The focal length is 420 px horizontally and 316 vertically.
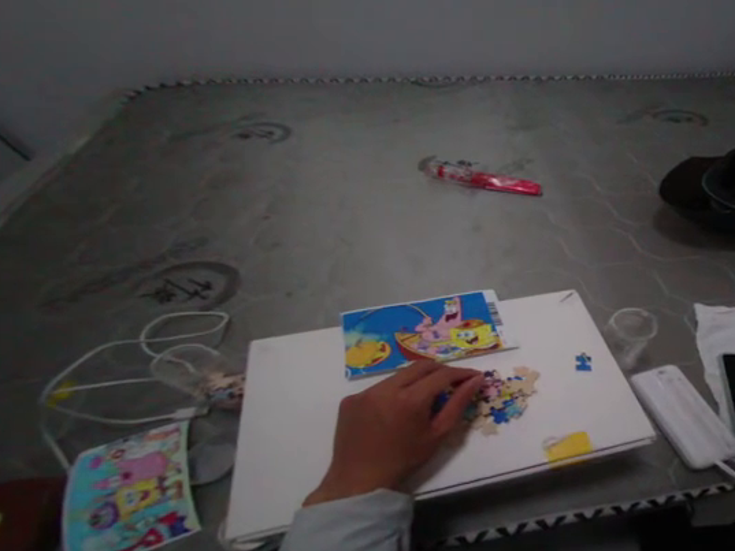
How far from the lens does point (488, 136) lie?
3.389ft

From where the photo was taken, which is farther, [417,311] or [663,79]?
[663,79]

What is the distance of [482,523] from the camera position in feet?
1.317

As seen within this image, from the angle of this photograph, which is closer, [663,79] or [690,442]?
[690,442]

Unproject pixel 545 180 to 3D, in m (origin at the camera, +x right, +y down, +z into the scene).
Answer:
(0.357, -0.269, 0.838)

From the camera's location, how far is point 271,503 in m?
0.364

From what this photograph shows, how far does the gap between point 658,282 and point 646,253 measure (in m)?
0.089

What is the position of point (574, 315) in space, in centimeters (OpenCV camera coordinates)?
(21.3, 5.5, 41.1)

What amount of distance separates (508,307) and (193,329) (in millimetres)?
444

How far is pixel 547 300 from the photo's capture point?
434mm

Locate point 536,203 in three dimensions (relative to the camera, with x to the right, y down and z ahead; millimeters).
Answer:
(316, -190, 783)

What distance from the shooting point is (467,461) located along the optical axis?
0.337m

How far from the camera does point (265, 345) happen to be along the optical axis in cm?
49.0

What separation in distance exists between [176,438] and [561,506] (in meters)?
0.437

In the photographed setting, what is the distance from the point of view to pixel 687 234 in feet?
2.038

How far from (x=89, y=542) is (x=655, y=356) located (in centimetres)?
64.2

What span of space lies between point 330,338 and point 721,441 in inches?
17.61

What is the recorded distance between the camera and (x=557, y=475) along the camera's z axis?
400mm

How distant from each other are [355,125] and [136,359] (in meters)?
0.835

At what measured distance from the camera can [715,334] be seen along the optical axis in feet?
1.486
